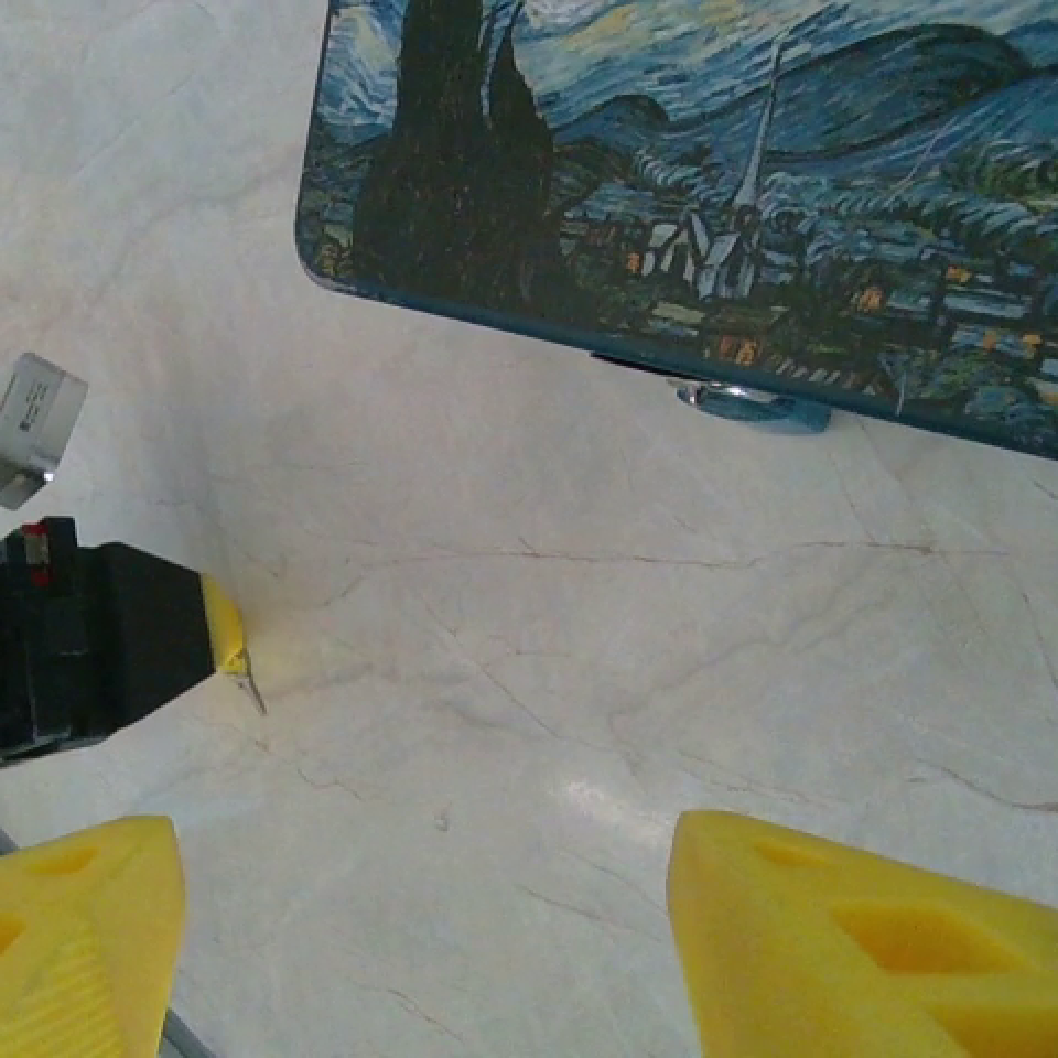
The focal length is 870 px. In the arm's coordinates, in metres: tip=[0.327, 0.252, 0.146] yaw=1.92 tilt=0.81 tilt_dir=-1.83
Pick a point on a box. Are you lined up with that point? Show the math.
Box: at (706, 177)
Where the gripper would land if lowered straight down: (812, 669)
Error right in the picture ≈ 0.008 m, ignoring height (the point only appears left of the landing spot because of the viewpoint)
Error up in the picture ≈ 0.086 m
Picture right, in the arm's axes = (cos(yaw), sin(yaw)) = (cos(1.92), sin(1.92)) = (-0.342, 0.940)
Picture up, in the arm's axes = (-sin(yaw), cos(yaw)) = (-0.940, -0.342)
Move = error right * picture right + error up * picture up = 0.008 * (-0.342, 0.940) + 0.086 * (-0.940, -0.342) = (-0.084, -0.022) m
Target = tip + move = (0.327, 0.252) + (-0.084, -0.022) = (0.243, 0.230) m
Distance to move = sqrt((-0.084)^2 + (-0.022)^2) = 0.087 m
Lined up (within 0.02 m)? 0.087 >= 0.02, so no
